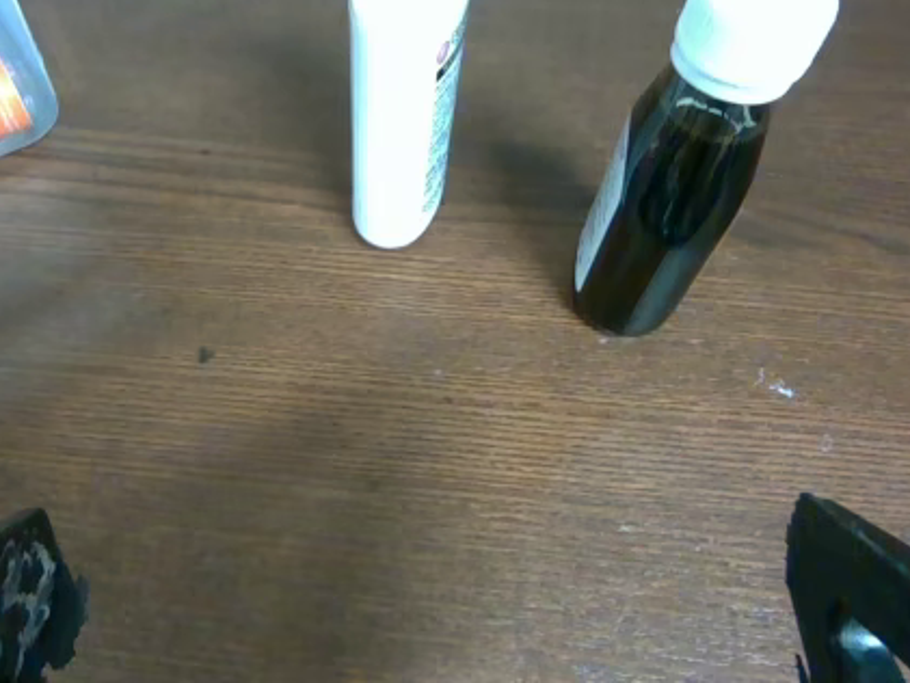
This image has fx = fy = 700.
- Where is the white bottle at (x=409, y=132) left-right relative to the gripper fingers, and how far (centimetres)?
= right by 0.3
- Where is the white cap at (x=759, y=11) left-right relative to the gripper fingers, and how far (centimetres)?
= right by 7.7
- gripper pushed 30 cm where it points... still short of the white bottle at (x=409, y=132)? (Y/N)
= N
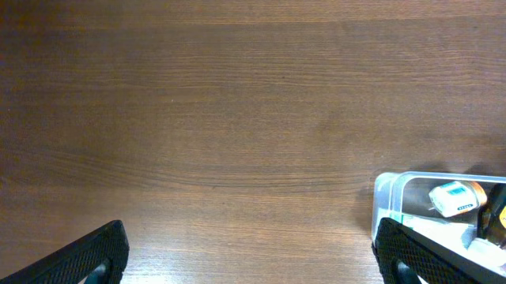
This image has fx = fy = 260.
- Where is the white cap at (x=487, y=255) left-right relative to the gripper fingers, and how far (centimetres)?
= right by 31.6
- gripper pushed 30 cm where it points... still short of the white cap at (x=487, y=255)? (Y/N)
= N
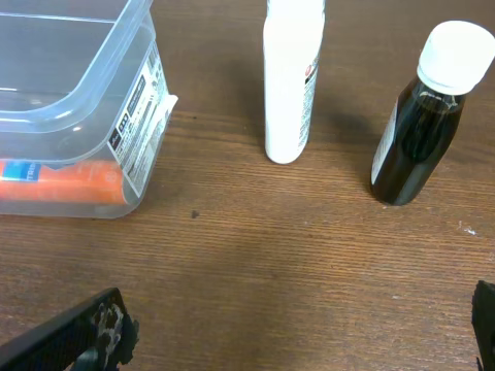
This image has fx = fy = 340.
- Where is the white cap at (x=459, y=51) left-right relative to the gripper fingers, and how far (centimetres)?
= right by 7.7
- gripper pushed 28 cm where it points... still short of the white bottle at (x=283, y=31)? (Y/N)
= N
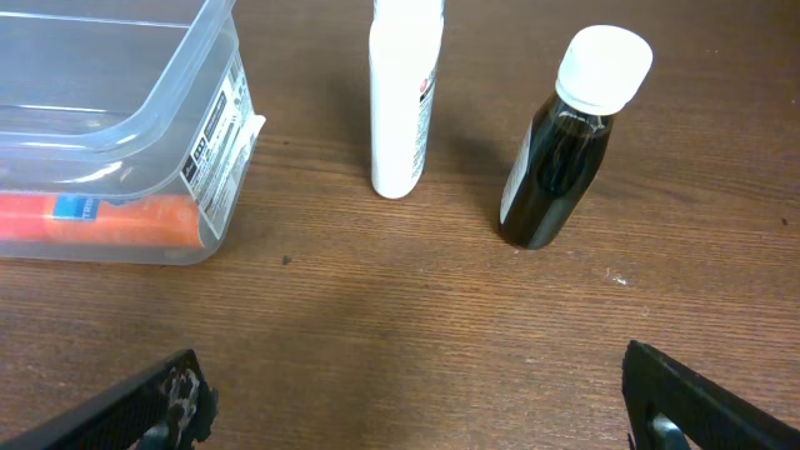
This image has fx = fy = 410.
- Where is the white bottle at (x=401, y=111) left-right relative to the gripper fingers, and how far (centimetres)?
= right by 0.2
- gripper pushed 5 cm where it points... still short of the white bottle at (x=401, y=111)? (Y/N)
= Y
